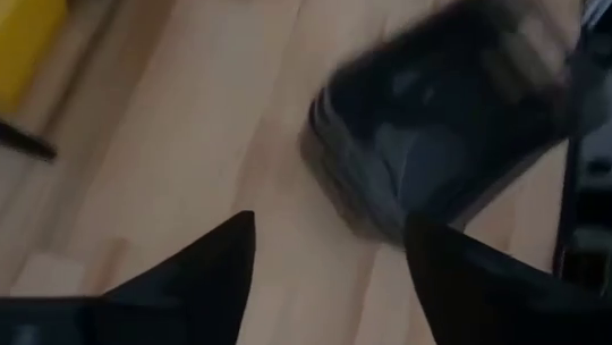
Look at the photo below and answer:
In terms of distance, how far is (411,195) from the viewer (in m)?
0.272

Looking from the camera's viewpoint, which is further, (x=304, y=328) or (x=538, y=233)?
(x=538, y=233)

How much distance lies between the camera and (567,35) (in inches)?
17.95

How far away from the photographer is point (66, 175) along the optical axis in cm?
29.2

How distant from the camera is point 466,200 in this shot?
0.927ft

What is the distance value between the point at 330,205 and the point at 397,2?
0.243 meters

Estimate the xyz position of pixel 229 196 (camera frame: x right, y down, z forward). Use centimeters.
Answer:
(-6.7, 2.1, 32.1)

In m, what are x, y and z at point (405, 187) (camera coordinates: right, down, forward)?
(0.073, 0.011, 0.272)

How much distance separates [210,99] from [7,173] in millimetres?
169

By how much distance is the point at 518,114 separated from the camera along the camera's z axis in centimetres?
30.8

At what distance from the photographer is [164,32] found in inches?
13.12

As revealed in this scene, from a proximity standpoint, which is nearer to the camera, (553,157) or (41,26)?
(41,26)

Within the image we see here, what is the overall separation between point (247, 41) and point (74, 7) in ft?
0.472

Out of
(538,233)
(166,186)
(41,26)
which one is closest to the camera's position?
(41,26)

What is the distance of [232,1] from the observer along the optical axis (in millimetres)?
359

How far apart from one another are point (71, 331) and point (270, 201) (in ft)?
0.972

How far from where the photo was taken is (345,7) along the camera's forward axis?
1.275ft

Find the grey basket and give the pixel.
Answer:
(435, 131)
